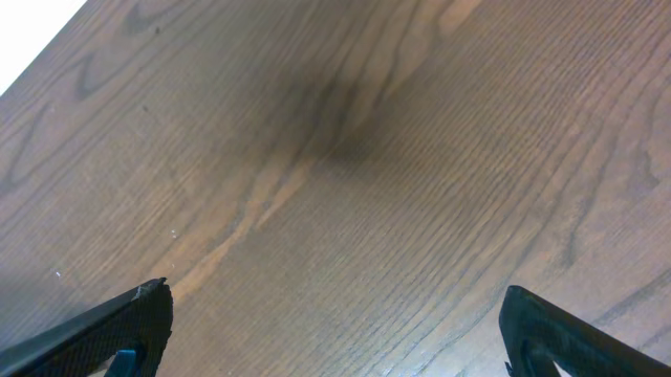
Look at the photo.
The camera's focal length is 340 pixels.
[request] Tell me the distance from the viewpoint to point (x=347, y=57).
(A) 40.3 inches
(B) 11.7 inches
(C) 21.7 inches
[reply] B
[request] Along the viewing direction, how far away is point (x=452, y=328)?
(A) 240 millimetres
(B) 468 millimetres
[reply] A
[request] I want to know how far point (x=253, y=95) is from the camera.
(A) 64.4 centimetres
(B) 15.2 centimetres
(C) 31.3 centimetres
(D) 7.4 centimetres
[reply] C
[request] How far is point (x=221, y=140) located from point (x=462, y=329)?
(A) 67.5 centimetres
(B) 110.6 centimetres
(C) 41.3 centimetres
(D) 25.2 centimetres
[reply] D
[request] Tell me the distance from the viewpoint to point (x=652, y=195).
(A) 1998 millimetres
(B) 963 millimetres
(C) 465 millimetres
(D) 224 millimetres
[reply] D
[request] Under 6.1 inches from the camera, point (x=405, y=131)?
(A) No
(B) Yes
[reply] A
